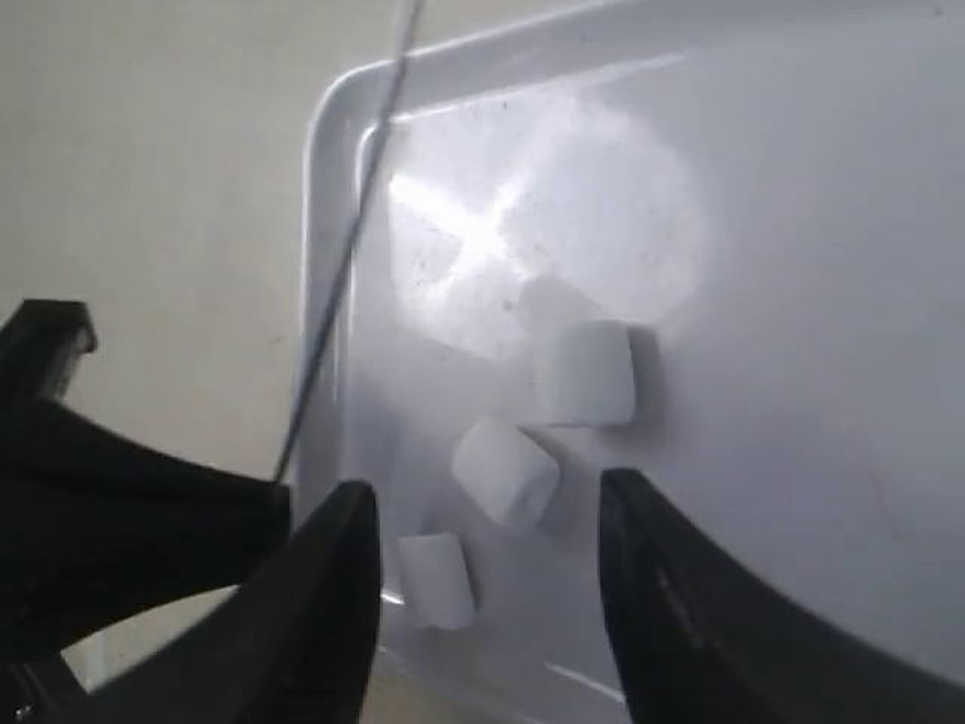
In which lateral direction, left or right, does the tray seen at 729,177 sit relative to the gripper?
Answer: Confirmed: right.
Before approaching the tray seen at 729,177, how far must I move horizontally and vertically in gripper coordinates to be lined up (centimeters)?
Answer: Move 5.8 cm right and 4.6 cm up.
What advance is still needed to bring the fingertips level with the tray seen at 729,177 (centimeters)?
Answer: 7.6 cm forward.
